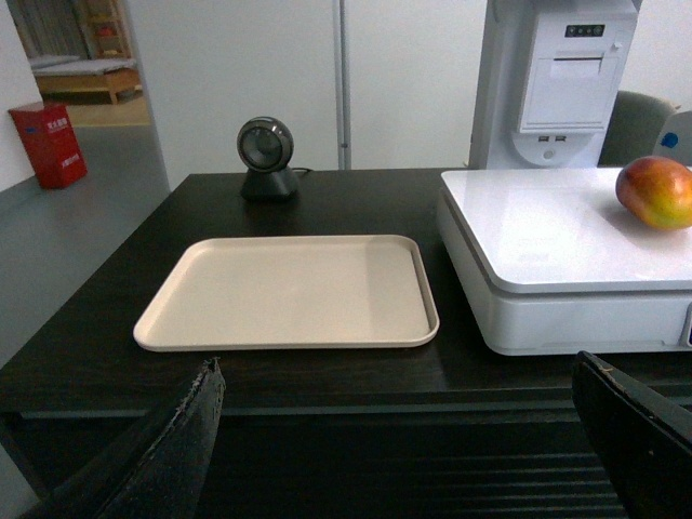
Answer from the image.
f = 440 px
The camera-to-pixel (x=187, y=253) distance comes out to 55.8cm.
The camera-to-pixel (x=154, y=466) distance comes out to 6.9cm.
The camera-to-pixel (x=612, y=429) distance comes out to 7.9cm.
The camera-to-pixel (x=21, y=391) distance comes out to 38.1cm.
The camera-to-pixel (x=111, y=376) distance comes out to 39.5cm.
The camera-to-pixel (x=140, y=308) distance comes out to 48.3cm.
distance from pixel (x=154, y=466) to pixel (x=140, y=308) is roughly 46.3cm
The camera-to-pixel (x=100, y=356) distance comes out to 41.8cm.
